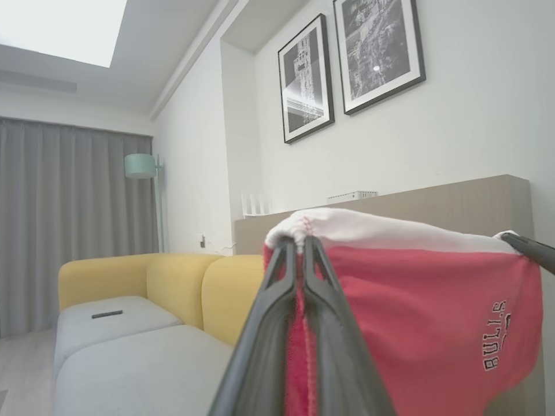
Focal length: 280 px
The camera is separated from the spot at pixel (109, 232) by 128.5 in.
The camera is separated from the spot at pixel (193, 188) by 97.6 in.
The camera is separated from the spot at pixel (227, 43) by 82.0 in.
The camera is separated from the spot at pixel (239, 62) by 83.8 in.
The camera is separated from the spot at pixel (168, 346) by 43.5 in.
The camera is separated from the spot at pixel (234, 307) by 47.4 in.
